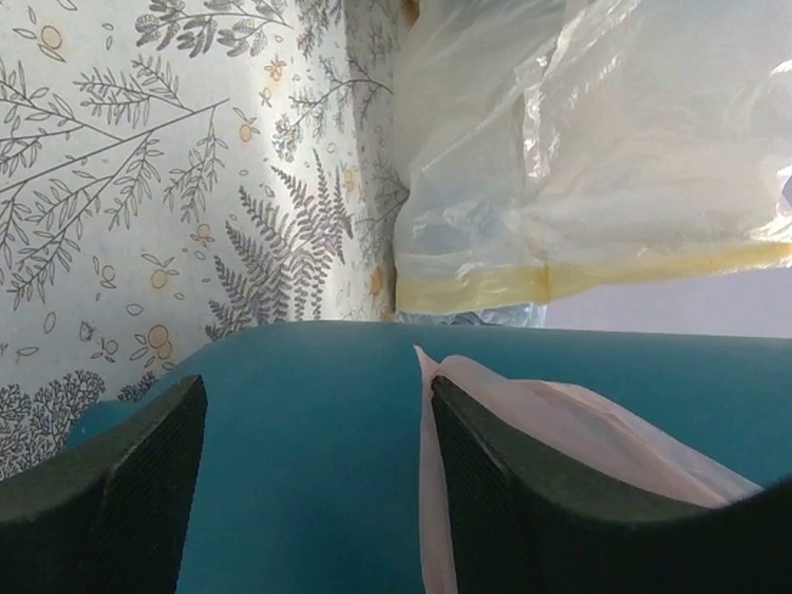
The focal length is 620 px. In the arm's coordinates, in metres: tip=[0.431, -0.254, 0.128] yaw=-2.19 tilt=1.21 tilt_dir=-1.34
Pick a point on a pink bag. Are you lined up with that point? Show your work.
Pink bag: at (560, 413)
Going straight down, the gripper lands at: (24, 342)
Gap right in the picture: about 0.011 m
Gap up in the picture: about -0.003 m
Picture right, in the arm's axes = (cos(yaw), sin(yaw)) = (cos(-2.19), sin(-2.19)) = (-0.580, -0.814)
Picture up, in the arm's axes = (-sin(yaw), cos(yaw)) = (0.814, -0.580)
Move = gap right * picture right + gap up * picture up = 0.011 * (-0.580, -0.814) + (-0.003) * (0.814, -0.580) = (-0.009, -0.007) m
Goal = tip + move = (0.431, -0.254) + (-0.009, -0.007) = (0.422, -0.261) m
Length of the move = sqrt((-0.009)^2 + (-0.007)^2) = 0.011 m
Lined up (within 0.02 m)? 0.011 < 0.02, so yes
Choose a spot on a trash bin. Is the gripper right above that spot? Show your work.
Trash bin: at (317, 441)
Going straight down, the gripper lands at: (24, 342)
Gap right in the picture: about 0.006 m
Gap up in the picture: about -0.018 m
Picture right, in the arm's axes = (cos(yaw), sin(yaw)) = (cos(-2.19), sin(-2.19)) = (-0.580, -0.814)
Picture up, in the arm's axes = (-sin(yaw), cos(yaw)) = (0.814, -0.580)
Move = gap right * picture right + gap up * picture up = 0.006 * (-0.580, -0.814) + (-0.018) * (0.814, -0.580) = (-0.018, 0.006) m
Goal = tip + move = (0.431, -0.254) + (-0.018, 0.006) = (0.413, -0.248) m
Length of the move = sqrt((-0.018)^2 + 0.006^2) = 0.019 m
Lined up (within 0.02 m)? 0.019 < 0.02, so yes
